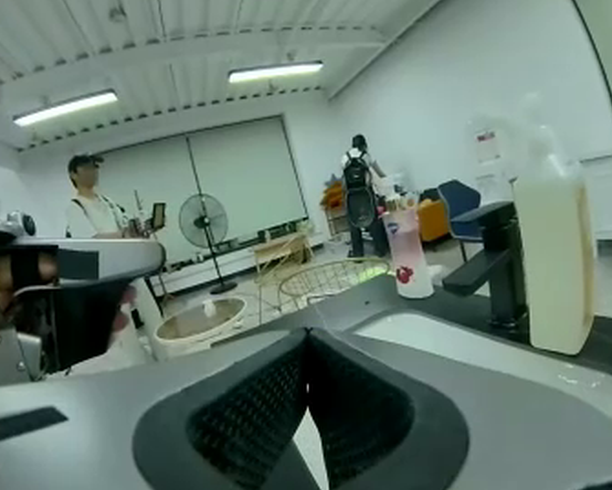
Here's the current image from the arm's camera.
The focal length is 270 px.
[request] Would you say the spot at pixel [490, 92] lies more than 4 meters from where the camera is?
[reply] No
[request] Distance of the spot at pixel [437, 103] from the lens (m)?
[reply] ~2.91 meters
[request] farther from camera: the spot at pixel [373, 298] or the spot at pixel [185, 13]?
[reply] The spot at pixel [185, 13]
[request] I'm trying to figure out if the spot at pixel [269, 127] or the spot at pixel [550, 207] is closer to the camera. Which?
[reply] The spot at pixel [550, 207]
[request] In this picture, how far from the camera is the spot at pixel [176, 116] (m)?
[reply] ~4.08 meters
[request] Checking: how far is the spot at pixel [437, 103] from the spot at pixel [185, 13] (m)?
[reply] ~2.99 meters
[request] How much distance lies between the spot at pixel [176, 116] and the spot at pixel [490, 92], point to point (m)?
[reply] ~4.59 meters
